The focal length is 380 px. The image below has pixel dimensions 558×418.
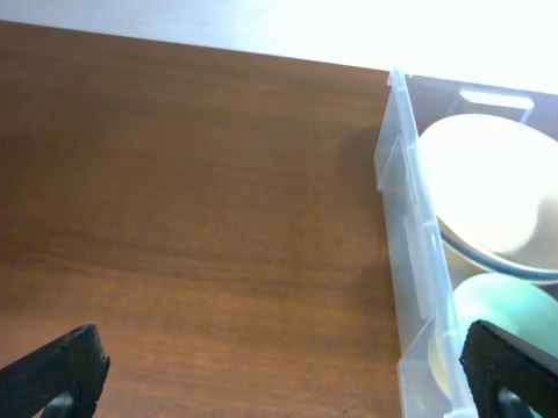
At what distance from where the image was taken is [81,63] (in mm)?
576

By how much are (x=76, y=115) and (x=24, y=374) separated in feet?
1.684

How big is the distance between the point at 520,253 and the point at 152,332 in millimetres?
383

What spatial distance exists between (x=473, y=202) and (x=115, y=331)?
403mm

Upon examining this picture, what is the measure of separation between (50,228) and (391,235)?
1.200 feet

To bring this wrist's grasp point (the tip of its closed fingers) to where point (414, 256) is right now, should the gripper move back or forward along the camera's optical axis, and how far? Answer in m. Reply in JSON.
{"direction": "forward", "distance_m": 0.238}

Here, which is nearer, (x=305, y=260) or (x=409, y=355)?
(x=409, y=355)

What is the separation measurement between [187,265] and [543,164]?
1.360 feet

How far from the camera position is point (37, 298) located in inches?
13.88

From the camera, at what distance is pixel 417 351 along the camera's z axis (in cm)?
30.7

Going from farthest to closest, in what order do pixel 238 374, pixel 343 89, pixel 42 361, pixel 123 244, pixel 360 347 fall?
pixel 343 89
pixel 123 244
pixel 360 347
pixel 238 374
pixel 42 361

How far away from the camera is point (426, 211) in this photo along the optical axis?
27.7 centimetres

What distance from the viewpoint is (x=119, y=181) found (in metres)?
0.444

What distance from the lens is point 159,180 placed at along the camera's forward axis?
0.450 meters

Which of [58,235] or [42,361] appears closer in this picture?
[42,361]

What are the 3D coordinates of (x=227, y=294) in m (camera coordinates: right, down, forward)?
(-0.050, 0.083, 0.370)

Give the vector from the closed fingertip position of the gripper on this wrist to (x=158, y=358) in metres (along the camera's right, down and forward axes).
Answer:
(-0.106, 0.096, 0.234)

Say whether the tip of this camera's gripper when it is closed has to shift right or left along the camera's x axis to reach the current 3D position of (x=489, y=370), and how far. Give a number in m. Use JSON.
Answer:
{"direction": "right", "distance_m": 0.046}

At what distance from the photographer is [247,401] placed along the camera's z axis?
314mm

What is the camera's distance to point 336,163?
1.603ft

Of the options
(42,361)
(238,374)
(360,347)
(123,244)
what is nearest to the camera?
(42,361)

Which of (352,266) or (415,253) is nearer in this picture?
(415,253)

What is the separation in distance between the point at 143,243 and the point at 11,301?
0.125 meters

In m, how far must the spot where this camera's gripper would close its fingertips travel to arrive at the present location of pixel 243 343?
0.265

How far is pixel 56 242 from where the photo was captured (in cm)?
39.0

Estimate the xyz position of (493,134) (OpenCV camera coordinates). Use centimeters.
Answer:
(25.4, -8.9, 43.9)

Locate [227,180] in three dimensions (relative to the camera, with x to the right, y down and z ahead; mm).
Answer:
(-62, -34, 458)
